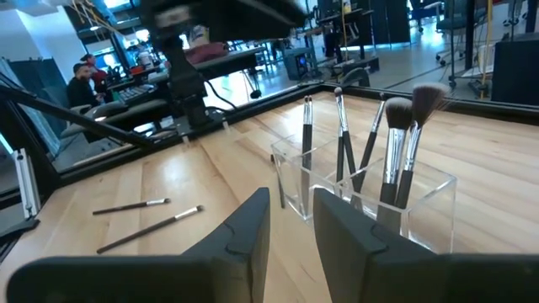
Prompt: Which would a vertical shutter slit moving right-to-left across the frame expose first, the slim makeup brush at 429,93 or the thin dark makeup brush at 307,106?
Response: The slim makeup brush

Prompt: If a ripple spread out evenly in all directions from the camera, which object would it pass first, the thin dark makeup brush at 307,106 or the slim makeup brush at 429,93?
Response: The slim makeup brush

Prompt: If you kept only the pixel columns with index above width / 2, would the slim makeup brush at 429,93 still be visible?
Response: Yes

